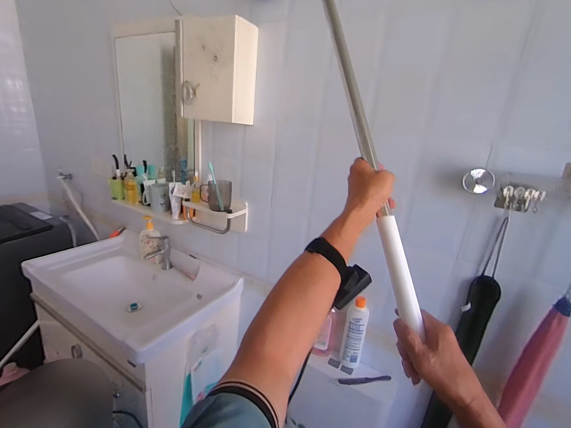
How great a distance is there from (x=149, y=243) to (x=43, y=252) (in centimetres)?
64.0

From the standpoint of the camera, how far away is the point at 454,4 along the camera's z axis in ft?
2.09

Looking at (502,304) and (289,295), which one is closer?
(289,295)

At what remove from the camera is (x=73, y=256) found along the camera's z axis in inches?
46.81

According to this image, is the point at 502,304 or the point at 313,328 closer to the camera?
the point at 313,328

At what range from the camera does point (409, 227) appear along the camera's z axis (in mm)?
795

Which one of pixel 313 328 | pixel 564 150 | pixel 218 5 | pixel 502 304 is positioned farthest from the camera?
pixel 218 5

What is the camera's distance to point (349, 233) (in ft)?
1.29

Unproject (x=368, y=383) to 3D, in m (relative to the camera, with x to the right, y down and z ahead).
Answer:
(0.262, 0.537, 0.867)

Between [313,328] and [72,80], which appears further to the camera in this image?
[72,80]

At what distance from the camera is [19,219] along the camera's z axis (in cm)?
152.2

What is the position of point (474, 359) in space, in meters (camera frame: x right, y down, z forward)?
(0.500, 0.384, 0.724)

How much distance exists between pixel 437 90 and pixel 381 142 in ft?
0.59

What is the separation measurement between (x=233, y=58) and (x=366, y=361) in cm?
105.6

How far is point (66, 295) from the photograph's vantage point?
1.03 m

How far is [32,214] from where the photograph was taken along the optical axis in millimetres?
1543

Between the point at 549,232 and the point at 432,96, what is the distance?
41.1 centimetres

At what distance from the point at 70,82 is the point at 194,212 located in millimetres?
1200

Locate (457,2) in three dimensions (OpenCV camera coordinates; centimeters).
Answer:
(39.9, -49.0, 63.4)

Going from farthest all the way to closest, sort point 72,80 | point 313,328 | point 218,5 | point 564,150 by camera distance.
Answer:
point 72,80
point 218,5
point 564,150
point 313,328

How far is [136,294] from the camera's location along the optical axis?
47.21 inches

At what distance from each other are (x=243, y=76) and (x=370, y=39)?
39.0cm

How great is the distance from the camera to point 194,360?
959 mm
